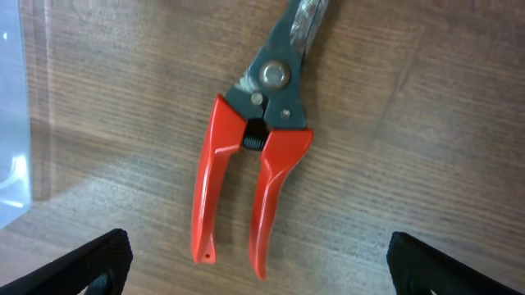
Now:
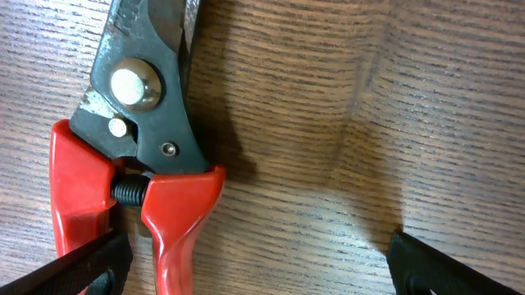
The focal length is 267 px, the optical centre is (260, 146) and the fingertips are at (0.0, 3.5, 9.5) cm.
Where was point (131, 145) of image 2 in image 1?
[260, 111]
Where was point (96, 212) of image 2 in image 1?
[230, 153]
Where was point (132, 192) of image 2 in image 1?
[256, 141]
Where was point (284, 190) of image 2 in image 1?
[342, 153]
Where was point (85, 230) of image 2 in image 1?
[221, 164]
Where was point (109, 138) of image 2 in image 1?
[247, 106]
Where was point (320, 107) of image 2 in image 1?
[371, 100]
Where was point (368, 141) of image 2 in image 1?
[398, 123]
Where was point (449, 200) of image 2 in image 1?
[446, 167]
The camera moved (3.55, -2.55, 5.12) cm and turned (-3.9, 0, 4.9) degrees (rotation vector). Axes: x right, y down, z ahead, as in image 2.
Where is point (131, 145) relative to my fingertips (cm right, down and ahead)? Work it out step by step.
Same point in image 1: (260, 111)
Lens distortion: small
Corrected for the turn = (260, 111) rotated by (3.9, 0, -4.9) degrees = (256, 92)
Disparity in x = 256 - 131 = 125 px
Pixels from centre = 256 - 260 = -4 px
Depth = (focal length * move right - pixels from centre * move ahead) / disparity = (267 * 3.55 - (-4) * 5.12) / 125 = (947.85 - (-20.48)) / 125 = 968.33 / 125 = 7.7 cm
Right of the camera = (x - centre x) * depth / focal length = (131 - 260) * 7.7 / 267 = -3.7 cm
Down from the camera = (y - centre y) * depth / focal length = (145 - 146) * 7.7 / 267 = 0.0 cm
Offset = (right, down, depth) - fingertips = (-3.7, 0.0, 7.7) - (0.0, 3.5, 9.5) = (-3.7, -3.5, -1.8) cm
Would the fingertips close on that exact spot? no
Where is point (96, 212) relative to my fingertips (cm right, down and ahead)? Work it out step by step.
Same point in image 1: (230, 153)
Lens distortion: small
Corrected for the turn = (230, 153) rotated by (3.9, 0, -4.9) degrees = (230, 137)
Disparity in x = 230 - 96 = 134 px
Pixels from centre = 230 - 260 = -30 px
Depth = (focal length * move right - pixels from centre * move ahead) / disparity = (267 * 3.55 - (-30) * 5.12) / 134 = (947.85 - (-153.6)) / 134 = 1101.45 / 134 = 8.2 cm
Right of the camera = (x - centre x) * depth / focal length = (96 - 260) * 8.2 / 267 = -5.0 cm
Down from the camera = (y - centre y) * depth / focal length = (212 - 146) * 8.2 / 267 = 2.0 cm
Offset = (right, down, depth) - fingertips = (-5.0, 2.0, 8.2) - (0.0, 3.5, 9.5) = (-5.0, -1.5, -1.3) cm
Would the fingertips close on that exact spot? no
